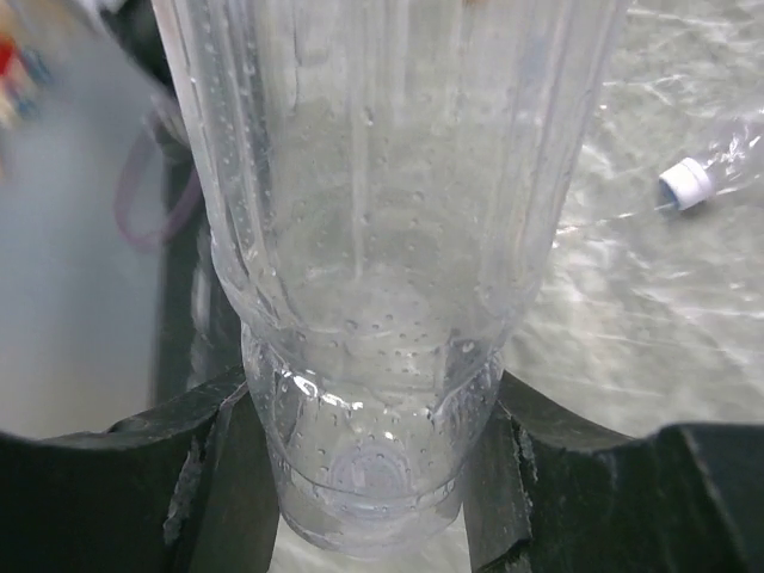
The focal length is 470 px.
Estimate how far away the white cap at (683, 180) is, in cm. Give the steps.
Real size ≈ 2.9 cm
Opposite edges: (674, 166), (698, 202)
Apparent size = √((698 − 674)² + (202 − 166)²) = 43 px
Distance = focal length × real size ÷ apparent size = 470 × 2.9 ÷ 43 = 31.7 cm
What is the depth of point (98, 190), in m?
0.56
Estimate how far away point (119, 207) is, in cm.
53.7
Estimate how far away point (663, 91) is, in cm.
37.0
